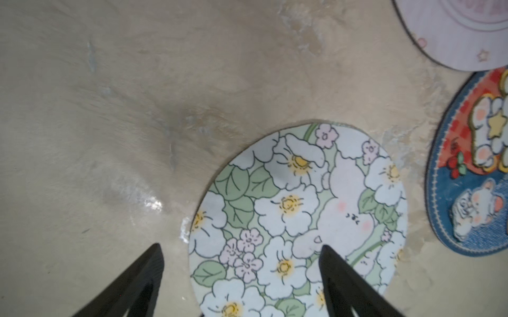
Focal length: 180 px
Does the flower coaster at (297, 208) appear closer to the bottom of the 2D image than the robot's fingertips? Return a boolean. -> false
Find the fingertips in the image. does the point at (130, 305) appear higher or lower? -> lower
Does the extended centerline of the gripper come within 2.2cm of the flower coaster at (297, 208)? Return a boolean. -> false
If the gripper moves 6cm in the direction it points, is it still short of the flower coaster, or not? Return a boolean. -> false
